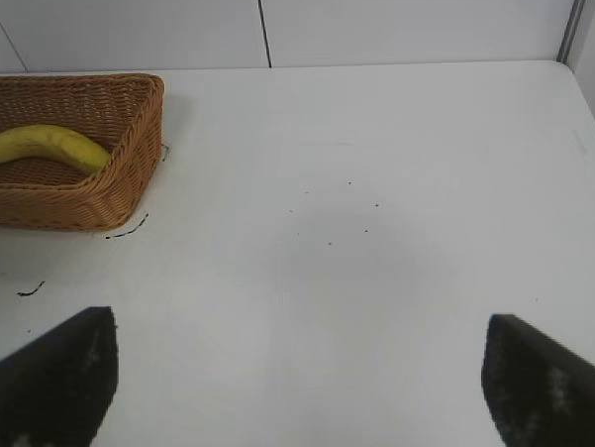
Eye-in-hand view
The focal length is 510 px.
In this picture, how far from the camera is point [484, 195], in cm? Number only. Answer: 50.4
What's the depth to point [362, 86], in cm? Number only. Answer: 66.8
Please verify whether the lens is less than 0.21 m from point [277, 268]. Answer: nope
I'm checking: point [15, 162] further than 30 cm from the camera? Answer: yep
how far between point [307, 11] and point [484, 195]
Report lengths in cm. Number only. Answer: 33.9
